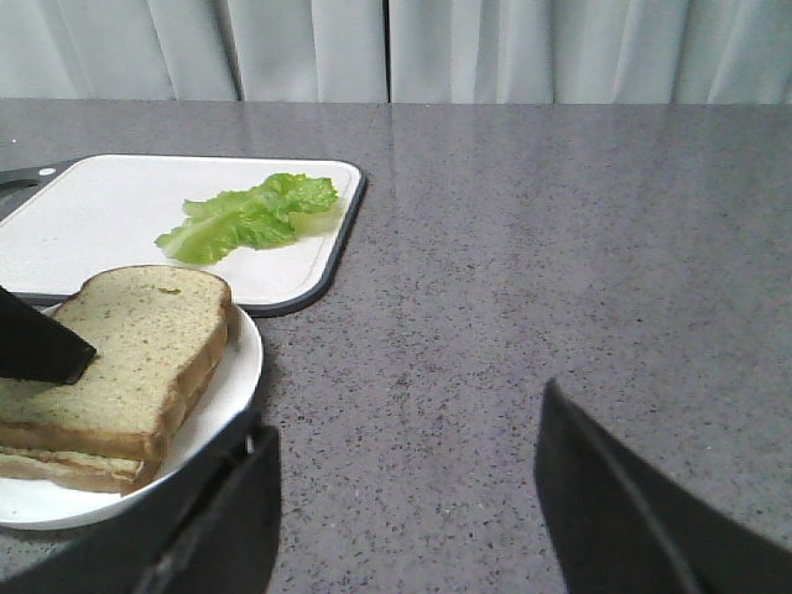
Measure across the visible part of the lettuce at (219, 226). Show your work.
Physical size ≈ 15.0 cm
Endpoints: (157, 246), (335, 192)
Apparent size = √((335 - 157)² + (246 - 192)²) = 186 px
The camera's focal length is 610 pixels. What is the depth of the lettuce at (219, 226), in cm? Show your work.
Depth = focal length × physical size / apparent size = 610 × 15.0 / 186 = 49.2 cm
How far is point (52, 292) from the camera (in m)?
0.456
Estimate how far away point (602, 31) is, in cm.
71.0
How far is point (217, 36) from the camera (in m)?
0.763
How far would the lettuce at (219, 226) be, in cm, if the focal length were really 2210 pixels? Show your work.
Depth = focal length × physical size / apparent size = 2210 × 15.0 / 186 = 178.2 cm
